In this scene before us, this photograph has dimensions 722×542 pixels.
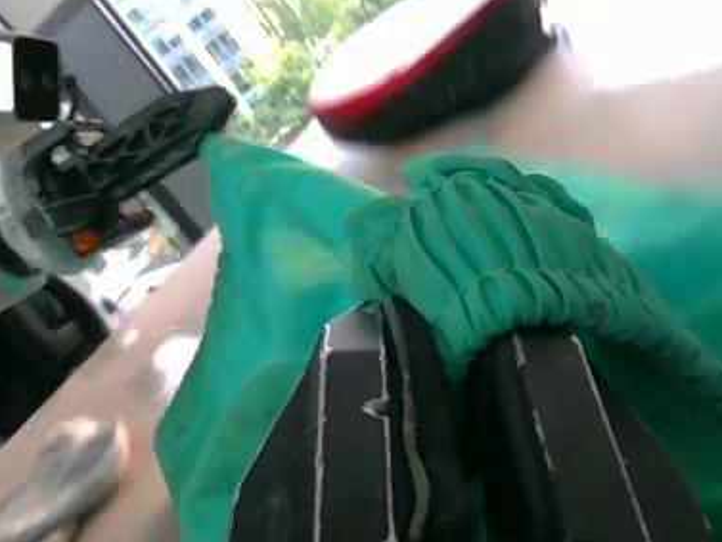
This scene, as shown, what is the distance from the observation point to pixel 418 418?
66 mm

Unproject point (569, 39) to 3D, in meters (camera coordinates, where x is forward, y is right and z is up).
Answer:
(0.518, 0.146, 0.162)

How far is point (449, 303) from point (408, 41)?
0.503 meters

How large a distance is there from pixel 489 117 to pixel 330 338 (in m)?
0.461

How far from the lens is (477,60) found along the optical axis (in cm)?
50.7

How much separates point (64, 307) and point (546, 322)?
1118mm

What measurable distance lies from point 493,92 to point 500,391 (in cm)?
48.4

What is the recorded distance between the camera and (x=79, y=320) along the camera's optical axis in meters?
1.102

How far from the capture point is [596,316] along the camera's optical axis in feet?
0.260

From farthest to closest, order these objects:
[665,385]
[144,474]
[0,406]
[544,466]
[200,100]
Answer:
[0,406] → [144,474] → [200,100] → [665,385] → [544,466]

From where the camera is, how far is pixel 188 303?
0.632 m

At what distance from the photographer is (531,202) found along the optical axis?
0.092 metres

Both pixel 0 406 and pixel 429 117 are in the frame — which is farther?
pixel 0 406

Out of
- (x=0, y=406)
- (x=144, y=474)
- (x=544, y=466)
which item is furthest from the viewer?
(x=0, y=406)

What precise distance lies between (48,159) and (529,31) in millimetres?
336

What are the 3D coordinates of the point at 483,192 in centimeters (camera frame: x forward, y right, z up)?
(9.1, 1.5, 1.0)

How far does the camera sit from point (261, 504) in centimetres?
6.3

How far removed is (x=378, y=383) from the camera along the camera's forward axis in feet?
0.225

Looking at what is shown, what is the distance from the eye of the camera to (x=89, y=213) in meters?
0.338

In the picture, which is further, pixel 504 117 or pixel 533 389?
pixel 504 117

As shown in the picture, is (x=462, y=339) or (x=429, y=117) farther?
(x=429, y=117)

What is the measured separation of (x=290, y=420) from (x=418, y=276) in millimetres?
24

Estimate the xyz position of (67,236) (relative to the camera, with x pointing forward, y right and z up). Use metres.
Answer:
(0.344, -0.134, 0.016)
